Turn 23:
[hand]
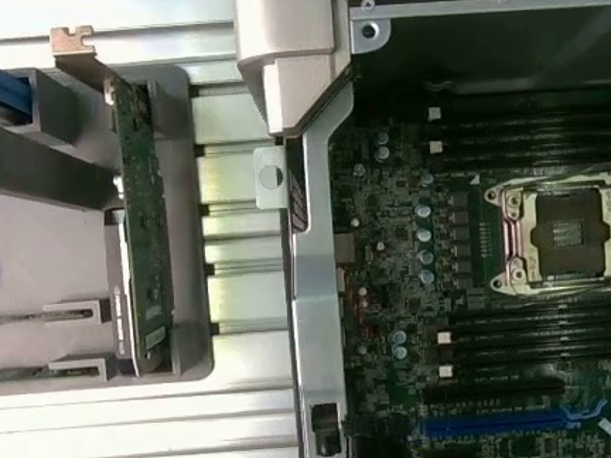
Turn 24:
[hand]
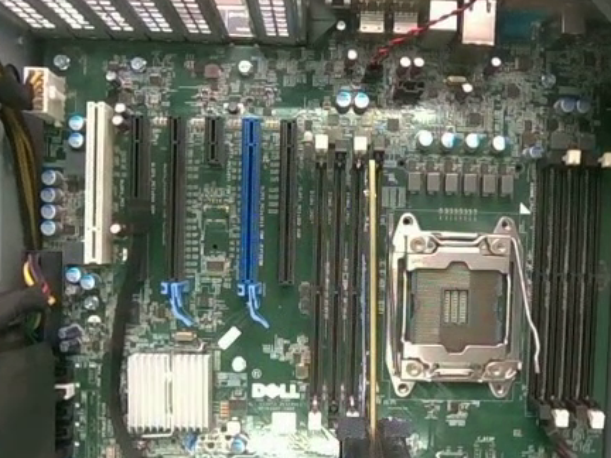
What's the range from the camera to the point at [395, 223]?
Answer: 31.3 cm
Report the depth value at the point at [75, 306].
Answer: 31.6 cm
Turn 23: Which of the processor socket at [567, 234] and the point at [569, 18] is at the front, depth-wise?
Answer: the point at [569, 18]
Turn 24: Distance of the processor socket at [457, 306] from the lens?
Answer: 30.8 cm
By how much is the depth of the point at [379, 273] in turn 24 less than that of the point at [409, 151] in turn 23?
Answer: 4.9 cm
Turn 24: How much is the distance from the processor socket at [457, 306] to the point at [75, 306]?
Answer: 21.4 cm
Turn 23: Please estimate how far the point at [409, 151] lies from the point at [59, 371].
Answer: 25.9 cm
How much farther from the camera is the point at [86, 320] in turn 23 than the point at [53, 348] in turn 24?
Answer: 4.7 cm
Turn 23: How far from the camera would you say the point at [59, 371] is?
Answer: 35.3 cm
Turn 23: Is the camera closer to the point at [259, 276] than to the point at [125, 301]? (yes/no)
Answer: no
